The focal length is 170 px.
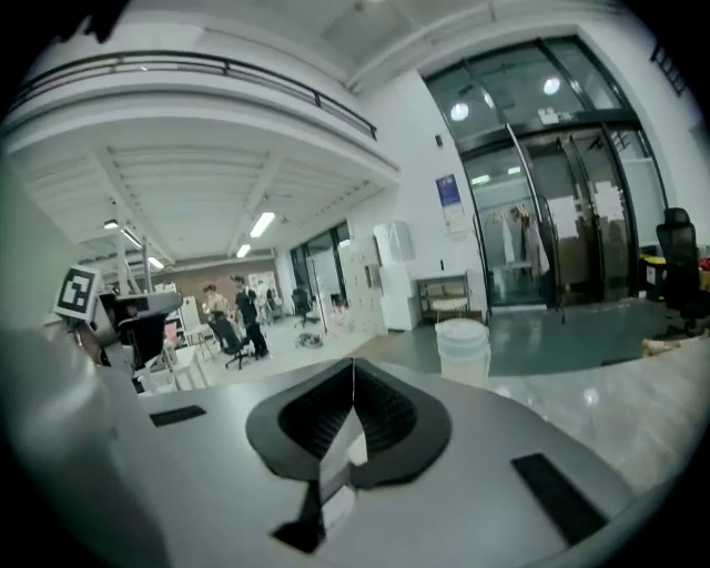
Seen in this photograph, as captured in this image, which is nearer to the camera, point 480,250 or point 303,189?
point 480,250

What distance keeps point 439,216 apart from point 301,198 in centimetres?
239.7

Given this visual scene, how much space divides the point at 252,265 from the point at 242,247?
1.407 meters

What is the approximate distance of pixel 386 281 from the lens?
98.90 inches

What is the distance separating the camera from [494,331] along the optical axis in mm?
1612

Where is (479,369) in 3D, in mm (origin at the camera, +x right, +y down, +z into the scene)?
(212, 153, 230)

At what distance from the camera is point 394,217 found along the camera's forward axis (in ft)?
8.882

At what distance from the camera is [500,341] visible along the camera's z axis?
1397 mm

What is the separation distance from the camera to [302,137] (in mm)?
1235

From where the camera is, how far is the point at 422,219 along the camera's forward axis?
7.861 ft

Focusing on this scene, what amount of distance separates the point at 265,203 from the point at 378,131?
2453 mm

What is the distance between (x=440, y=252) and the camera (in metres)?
2.306

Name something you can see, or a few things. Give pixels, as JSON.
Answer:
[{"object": "bench", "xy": [622, 409]}]

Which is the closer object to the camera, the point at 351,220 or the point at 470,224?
the point at 470,224

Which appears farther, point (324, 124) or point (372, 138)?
point (372, 138)

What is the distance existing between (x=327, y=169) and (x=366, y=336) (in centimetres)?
280.1

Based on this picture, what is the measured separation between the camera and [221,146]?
118.7 centimetres

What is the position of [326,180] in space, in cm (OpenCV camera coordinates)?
(-46.5, -161.5, 246.3)
